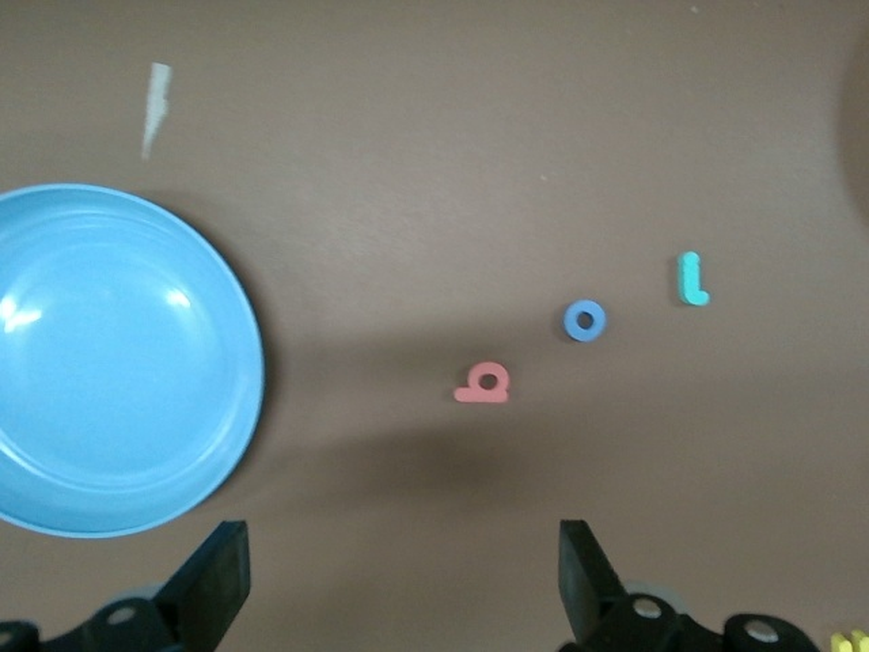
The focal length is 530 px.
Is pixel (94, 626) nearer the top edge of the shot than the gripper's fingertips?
No.
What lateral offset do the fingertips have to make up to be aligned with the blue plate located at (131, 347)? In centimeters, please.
Centering the tool tip on the blue plate located at (131, 347) calls for a sideways translation of 17.0 centimeters left.
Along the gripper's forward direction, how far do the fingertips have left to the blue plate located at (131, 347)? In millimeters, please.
The approach depth from the fingertips to the blue plate located at (131, 347) is about 145 millimeters.
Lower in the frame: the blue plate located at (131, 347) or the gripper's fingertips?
The gripper's fingertips are lower in the frame.
